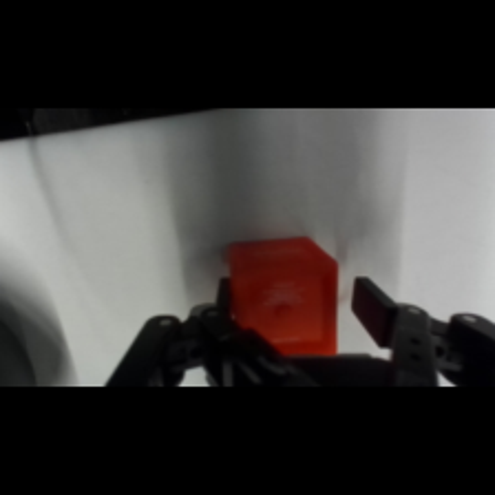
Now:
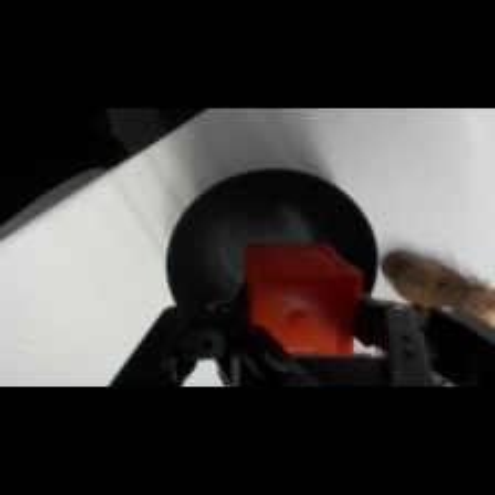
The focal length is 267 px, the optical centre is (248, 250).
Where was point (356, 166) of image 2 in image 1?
[87, 303]
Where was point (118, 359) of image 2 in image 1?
out of view
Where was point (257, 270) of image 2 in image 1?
moved
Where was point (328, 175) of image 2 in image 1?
[47, 302]
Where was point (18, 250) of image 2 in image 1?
out of view
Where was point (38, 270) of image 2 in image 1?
out of view
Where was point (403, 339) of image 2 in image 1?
on the gripper
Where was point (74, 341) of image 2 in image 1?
out of view
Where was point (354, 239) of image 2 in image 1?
out of view
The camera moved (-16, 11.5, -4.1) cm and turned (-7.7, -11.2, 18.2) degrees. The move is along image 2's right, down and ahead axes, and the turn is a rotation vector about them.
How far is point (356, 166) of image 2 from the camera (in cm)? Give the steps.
Match in image 1: (87, 303)
Lens distortion: small
Without the rotation = (87, 303) rotated by (7.7, 11.2, -18.2) degrees = (170, 299)
Shift in x = 170 - 356 = -186 px
Pixels from centre = 170 - 248 = -78 px
Depth = (focal length × move right - pixels from centre × move ahead) / shift = (267 × (-16) - (-78) × (-4.1)) / (-186) = (-4272 - 319.8) / (-186) = -4591.8 / (-186) = 24.7 cm
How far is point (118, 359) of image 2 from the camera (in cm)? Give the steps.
Match in image 1: out of view, so can't triangulate
Estimated depth ≈ 34.8 cm
